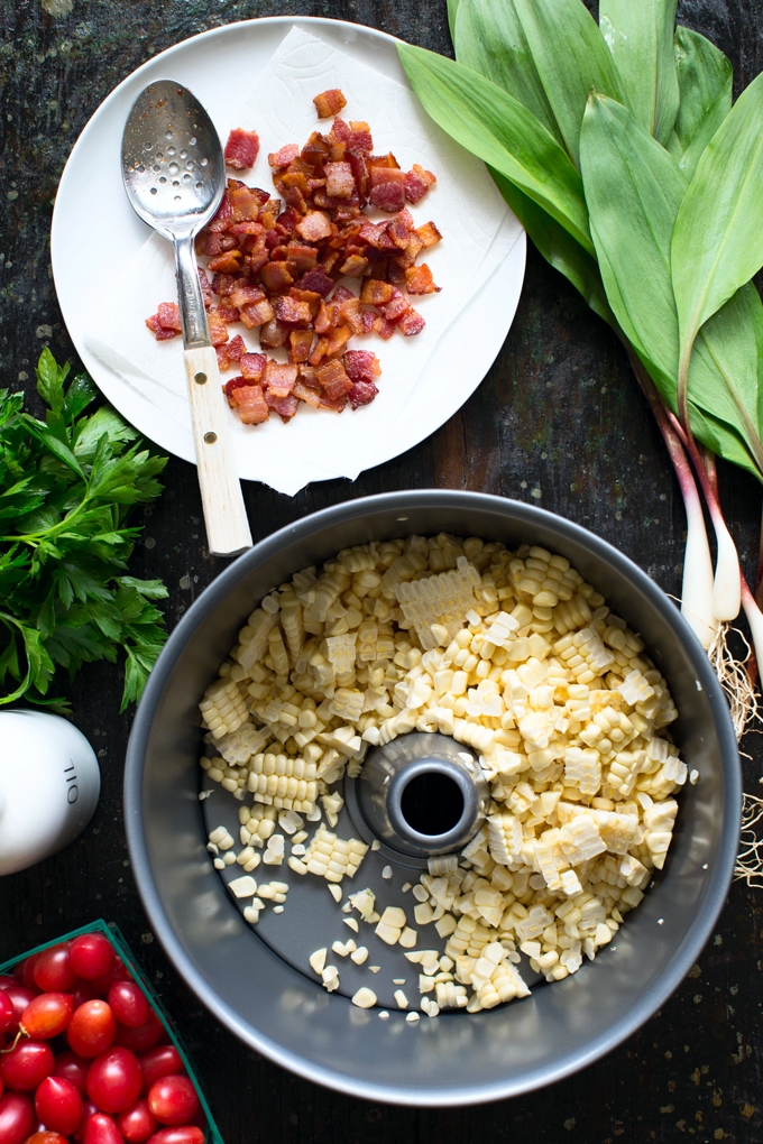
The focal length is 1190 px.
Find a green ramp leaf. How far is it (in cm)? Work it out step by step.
Position in the image: (499, 135)
Edges: (401, 44), (593, 247)
Span in pixels = sqrt((593 - 401)**2 + (247 - 44)**2) = 279 px
Actual span ~ 13.4 cm
Distance from the camera = focal length * actual span / span in pixels = 1190 * 13.4 / 279 = 57.2 cm
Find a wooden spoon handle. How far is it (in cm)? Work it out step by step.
Position in the image: (214, 455)
Edges: (198, 348), (230, 554)
Span in pixels = sqrt((230 - 198)**2 + (554 - 348)**2) = 208 px
Actual span ~ 9.5 cm
Distance from the camera = focal length * actual span / span in pixels = 1190 * 9.5 / 208 = 54.4 cm
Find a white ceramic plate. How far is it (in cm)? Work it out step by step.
Position in the image: (126, 232)
Edges: (84, 129), (483, 377)
Span in pixels = sqrt((483 - 84)**2 + (377 - 129)**2) = 470 px
Actual span ~ 22.8 cm
Distance from the camera = focal length * actual span / span in pixels = 1190 * 22.8 / 470 = 57.7 cm
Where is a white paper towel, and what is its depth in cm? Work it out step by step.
Position in the image: (398, 357)
Edges: (233, 446), (415, 100)
Span in pixels = sqrt((415 - 233)**2 + (446 - 100)**2) = 391 px
Actual span ~ 19.1 cm
Distance from the camera = focal length * actual span / span in pixels = 1190 * 19.1 / 391 = 58.1 cm
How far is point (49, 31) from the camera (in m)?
0.60
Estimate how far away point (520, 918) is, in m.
0.54
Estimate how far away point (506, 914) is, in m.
0.55
